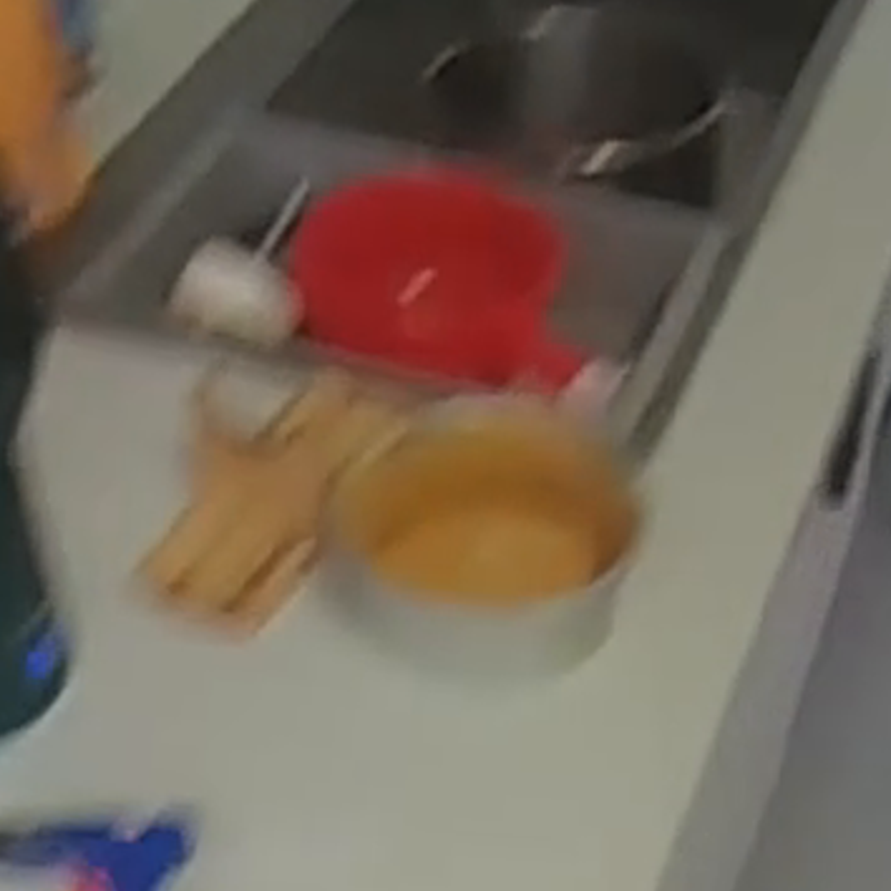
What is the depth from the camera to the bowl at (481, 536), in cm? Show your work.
Edge pixels: (323, 536), (641, 536)
True size parallel to the image plane ≈ 17.5 cm
Apparent size = 641 - 323 = 318 px
Focal length ≈ 1920 px
Depth = focal length × true size / apparent size = 1920 × 17.5 / 318 = 105.7 cm
